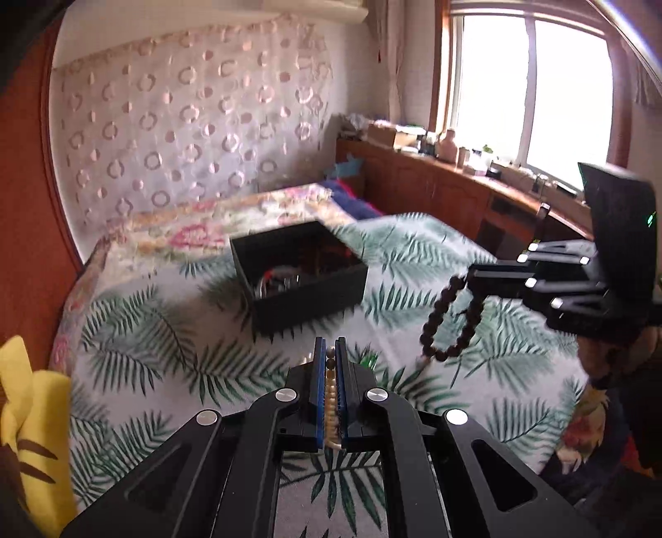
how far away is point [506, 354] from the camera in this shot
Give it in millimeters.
Around 246 mm

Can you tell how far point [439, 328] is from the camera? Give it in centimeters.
Around 28.1 cm

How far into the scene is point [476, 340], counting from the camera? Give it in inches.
Around 10.5 in

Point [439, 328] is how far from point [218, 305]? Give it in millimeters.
Around 270 mm

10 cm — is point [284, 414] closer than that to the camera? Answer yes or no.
Yes

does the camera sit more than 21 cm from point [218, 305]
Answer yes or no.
Yes

